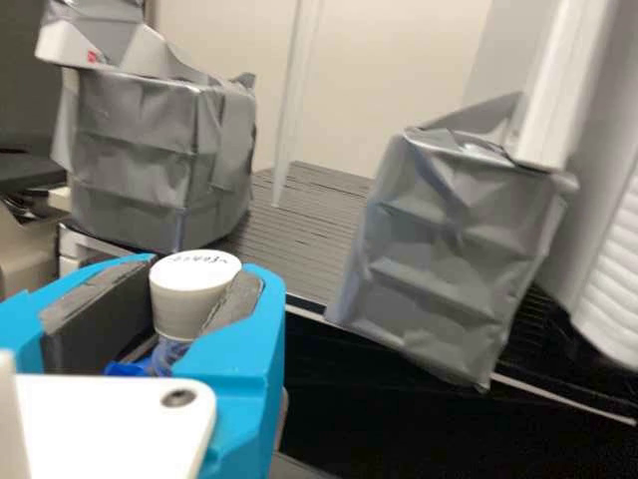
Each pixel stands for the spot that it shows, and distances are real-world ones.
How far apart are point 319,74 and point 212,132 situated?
53.4 centimetres

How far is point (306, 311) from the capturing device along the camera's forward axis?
280 mm

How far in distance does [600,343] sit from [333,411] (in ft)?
1.02

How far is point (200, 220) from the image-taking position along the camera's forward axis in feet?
1.00

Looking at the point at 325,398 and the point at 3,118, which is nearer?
the point at 325,398

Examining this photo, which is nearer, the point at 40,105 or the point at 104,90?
the point at 104,90

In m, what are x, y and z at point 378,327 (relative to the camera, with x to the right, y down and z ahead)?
(0.033, 0.048, 0.239)

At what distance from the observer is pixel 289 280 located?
0.30 metres

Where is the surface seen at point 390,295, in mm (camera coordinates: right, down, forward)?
(38, 30, 232)

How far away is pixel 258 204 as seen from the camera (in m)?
0.47

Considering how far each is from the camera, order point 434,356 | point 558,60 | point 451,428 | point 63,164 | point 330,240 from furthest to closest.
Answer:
point 451,428 → point 330,240 → point 63,164 → point 434,356 → point 558,60

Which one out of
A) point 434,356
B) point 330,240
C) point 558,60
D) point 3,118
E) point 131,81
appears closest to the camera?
point 558,60

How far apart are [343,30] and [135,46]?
0.52 metres

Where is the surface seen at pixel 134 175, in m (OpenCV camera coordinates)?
(-0.120, -0.042, 0.284)

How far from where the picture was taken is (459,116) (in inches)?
10.05

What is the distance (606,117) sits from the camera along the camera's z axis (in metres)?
0.23

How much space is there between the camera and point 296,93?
0.726 ft

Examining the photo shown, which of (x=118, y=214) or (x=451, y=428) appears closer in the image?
(x=118, y=214)

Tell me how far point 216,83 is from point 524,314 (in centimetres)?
26.4

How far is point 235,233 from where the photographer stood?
371 mm

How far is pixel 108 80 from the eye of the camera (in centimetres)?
27.5

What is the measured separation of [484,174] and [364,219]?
61mm

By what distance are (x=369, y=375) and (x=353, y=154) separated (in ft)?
1.43
